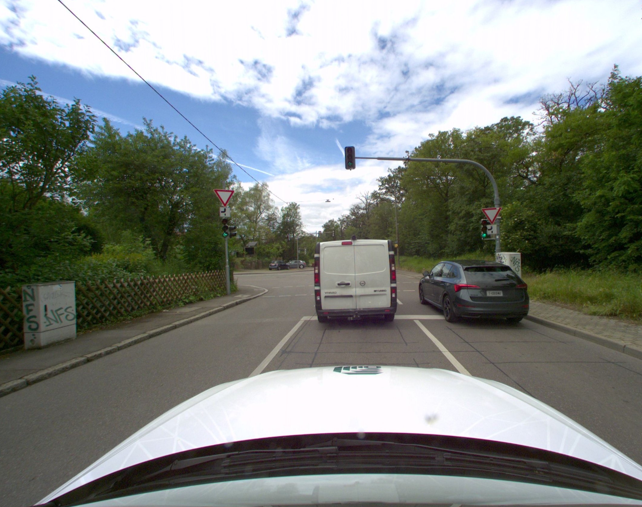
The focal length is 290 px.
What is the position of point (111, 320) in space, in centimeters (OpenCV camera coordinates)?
(-494, 159, 759)

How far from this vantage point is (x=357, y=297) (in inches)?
242

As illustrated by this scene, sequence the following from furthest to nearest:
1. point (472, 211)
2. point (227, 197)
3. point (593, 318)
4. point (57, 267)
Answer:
point (472, 211)
point (227, 197)
point (57, 267)
point (593, 318)

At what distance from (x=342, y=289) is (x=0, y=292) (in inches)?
249

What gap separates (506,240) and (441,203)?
14266mm

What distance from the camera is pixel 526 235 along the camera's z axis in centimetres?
1463

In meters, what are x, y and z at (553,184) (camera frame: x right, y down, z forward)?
(12.38, -3.64, 14.23)

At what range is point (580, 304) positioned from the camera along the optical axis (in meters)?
6.74

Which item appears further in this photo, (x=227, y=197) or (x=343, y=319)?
(x=227, y=197)

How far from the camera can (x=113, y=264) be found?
28.4 feet

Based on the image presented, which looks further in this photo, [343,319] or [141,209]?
[141,209]

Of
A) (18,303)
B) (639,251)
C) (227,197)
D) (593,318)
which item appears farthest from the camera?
(227,197)

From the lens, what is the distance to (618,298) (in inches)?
219

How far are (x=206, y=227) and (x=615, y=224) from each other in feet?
57.3

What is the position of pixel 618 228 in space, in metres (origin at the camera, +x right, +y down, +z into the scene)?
(11.34, -0.95, 9.93)

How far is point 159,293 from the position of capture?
9.20 meters

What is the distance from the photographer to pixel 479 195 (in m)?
20.6

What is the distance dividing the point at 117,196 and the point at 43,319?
7.67m

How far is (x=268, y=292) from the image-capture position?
1431cm

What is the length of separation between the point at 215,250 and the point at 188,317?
230 inches

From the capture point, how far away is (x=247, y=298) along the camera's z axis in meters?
11.8

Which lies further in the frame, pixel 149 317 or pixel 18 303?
pixel 149 317

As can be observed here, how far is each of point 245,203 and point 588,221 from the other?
56.9m
